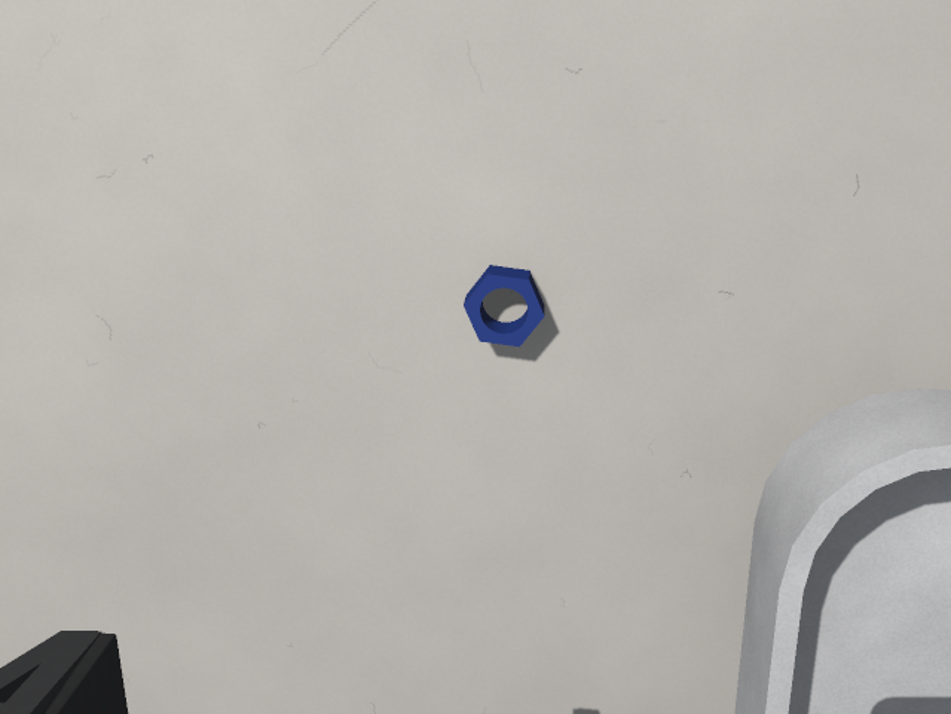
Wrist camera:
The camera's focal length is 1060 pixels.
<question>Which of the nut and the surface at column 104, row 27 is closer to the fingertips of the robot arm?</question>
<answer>The nut</answer>
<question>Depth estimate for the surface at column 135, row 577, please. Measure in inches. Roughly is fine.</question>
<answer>11 inches</answer>
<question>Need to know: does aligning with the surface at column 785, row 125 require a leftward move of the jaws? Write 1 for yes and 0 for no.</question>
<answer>0</answer>
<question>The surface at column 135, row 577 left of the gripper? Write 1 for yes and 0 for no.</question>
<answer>1</answer>
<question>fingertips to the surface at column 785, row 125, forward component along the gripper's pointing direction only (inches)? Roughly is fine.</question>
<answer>6 inches</answer>
